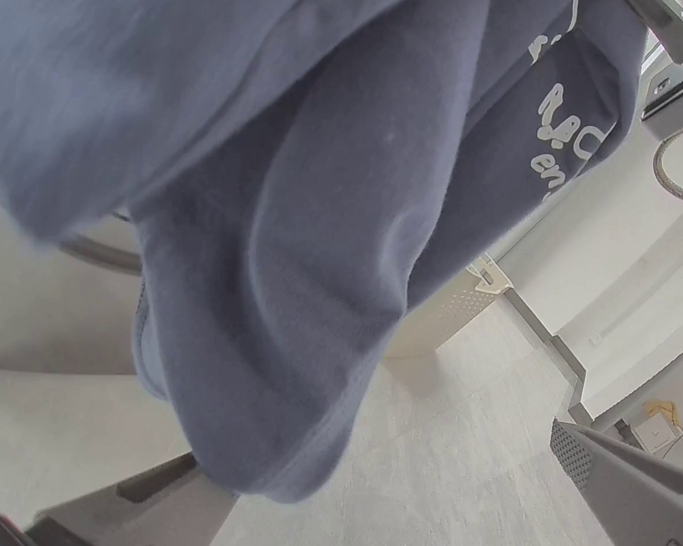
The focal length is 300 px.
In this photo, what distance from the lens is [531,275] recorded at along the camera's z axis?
2138 mm

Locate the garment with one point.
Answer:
(310,120)

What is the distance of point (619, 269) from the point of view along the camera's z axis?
1.663 metres

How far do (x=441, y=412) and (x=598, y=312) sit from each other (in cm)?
210.0

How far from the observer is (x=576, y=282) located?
6.202ft

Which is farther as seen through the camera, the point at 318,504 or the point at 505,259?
the point at 505,259

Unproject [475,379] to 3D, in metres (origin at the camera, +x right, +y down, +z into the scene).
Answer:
(0.483, 0.401, 1.008)

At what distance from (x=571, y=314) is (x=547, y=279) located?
34.4cm

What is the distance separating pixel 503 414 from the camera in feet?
3.075

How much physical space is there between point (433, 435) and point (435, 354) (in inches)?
13.38

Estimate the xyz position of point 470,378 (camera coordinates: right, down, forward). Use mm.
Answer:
(455, 387, 994)

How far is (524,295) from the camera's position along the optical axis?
216.9cm

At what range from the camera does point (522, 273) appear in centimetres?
218.9

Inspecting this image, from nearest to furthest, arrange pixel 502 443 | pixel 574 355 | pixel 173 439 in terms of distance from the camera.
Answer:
1. pixel 173 439
2. pixel 502 443
3. pixel 574 355

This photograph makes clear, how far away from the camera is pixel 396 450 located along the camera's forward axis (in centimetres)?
59.5

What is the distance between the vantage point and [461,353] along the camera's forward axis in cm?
109.4

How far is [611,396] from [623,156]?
181.8cm

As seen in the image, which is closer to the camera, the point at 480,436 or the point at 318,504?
the point at 318,504
